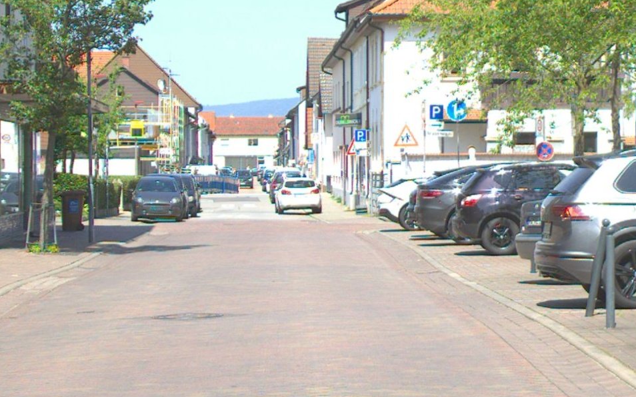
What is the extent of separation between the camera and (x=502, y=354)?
728 inches

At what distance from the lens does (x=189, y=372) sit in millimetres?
17416

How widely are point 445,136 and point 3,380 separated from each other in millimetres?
46472

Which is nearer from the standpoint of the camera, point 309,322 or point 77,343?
point 77,343

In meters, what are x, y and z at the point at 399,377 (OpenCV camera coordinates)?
(0.60, 1.31, 16.83)

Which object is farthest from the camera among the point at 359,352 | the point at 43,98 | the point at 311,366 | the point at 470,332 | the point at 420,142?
the point at 420,142

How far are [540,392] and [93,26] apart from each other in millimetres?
29478

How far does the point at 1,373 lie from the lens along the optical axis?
18.1 metres

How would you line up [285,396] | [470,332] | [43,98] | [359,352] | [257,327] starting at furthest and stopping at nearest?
[43,98] → [257,327] → [470,332] → [359,352] → [285,396]

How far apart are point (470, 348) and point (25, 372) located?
3773 mm

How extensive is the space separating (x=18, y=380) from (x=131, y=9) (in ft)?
85.1

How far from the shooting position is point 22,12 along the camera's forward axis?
48.8 m

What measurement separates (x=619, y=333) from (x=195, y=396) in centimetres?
534

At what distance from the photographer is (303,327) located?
73.6ft

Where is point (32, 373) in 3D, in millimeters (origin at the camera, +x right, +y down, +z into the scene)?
(-2247, 1366, 18033)

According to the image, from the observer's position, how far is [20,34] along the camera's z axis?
4850 cm

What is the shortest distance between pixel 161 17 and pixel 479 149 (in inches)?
1334

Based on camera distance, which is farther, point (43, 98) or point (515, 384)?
point (43, 98)

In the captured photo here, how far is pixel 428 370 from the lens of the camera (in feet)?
56.9

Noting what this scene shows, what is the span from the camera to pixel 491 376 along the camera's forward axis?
17082 millimetres

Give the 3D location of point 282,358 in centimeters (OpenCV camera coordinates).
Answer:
(-29, 129, 1858)

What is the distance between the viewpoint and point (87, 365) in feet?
61.2

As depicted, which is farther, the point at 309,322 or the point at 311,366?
the point at 309,322
